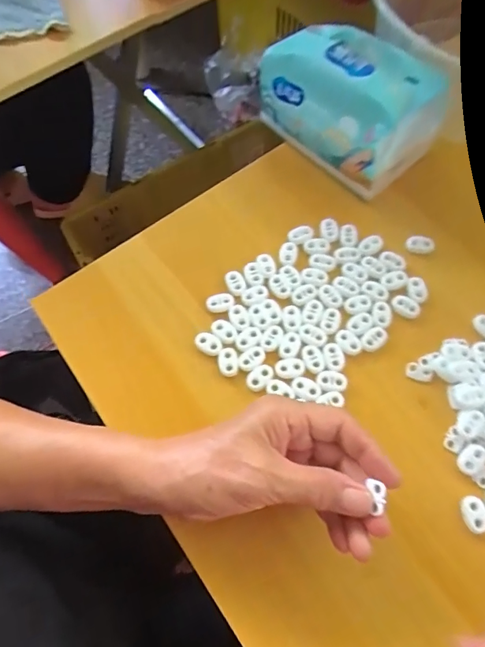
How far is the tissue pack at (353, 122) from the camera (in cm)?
36.5
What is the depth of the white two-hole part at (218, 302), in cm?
34.2
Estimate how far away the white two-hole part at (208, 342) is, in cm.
32.9
